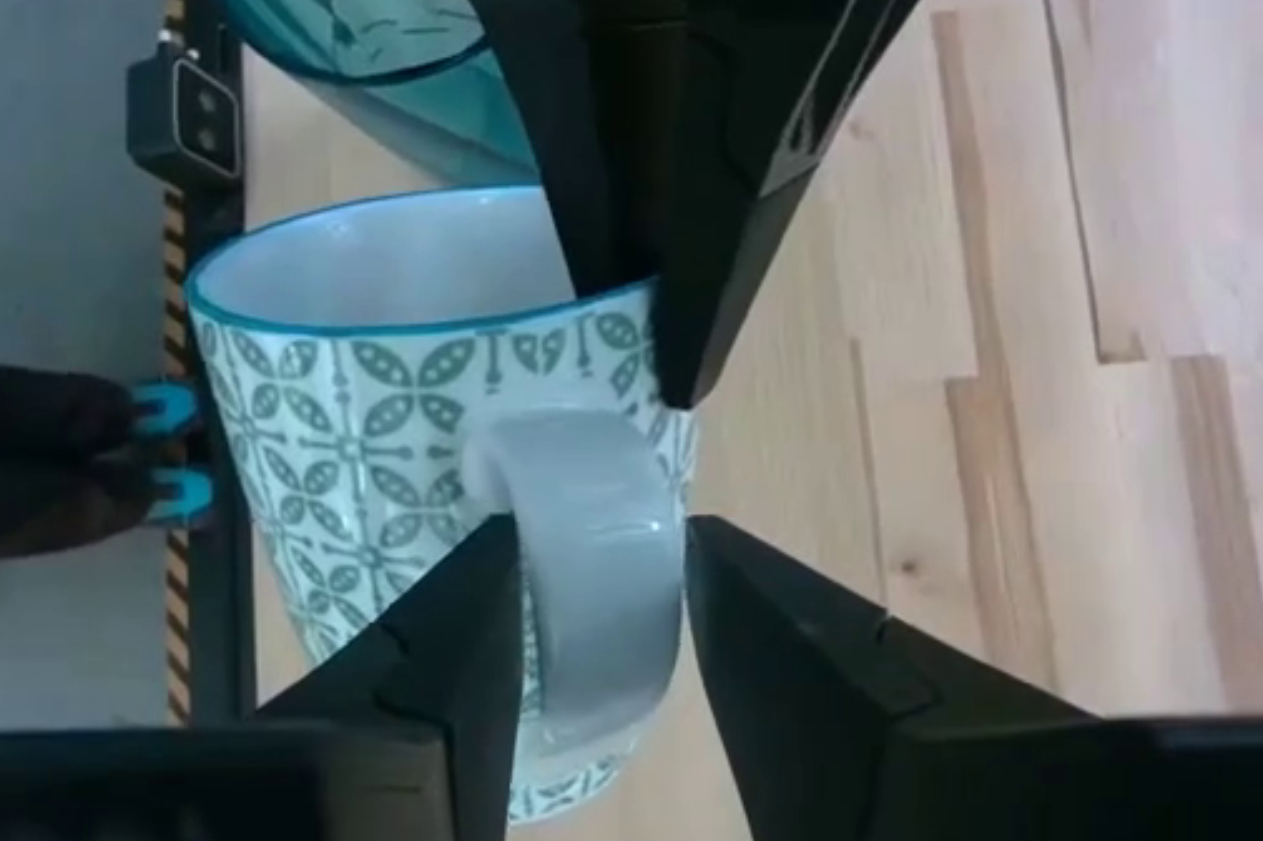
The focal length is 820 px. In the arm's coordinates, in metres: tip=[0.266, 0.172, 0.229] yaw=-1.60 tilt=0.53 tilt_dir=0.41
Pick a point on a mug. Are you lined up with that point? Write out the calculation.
Mug: pixel (438, 438)
Going straight down, the gripper lands at: (627, 550)
Offset right in the image ≈ -0.026 m
Offset up in the image ≈ 0.015 m
Image right, in the arm's axes = (cos(yaw), sin(yaw)) = (cos(-1.60), sin(-1.60)) = (-0.029, -1.000)
Image up, in the arm's axes = (-sin(yaw), cos(yaw)) = (1.000, -0.029)
Move = offset right · image right + offset up · image up = -0.026 · (-0.029, -1.000) + 0.015 · (1.000, -0.029) = (0.016, 0.026) m
New position = tip + move = (0.266, 0.172) + (0.016, 0.026) = (0.282, 0.198) m
Distance to move = √(0.016² + 0.026²) = 0.031 m
Lined up (within 0.02 m)? 0.031 ≥ 0.02, so no
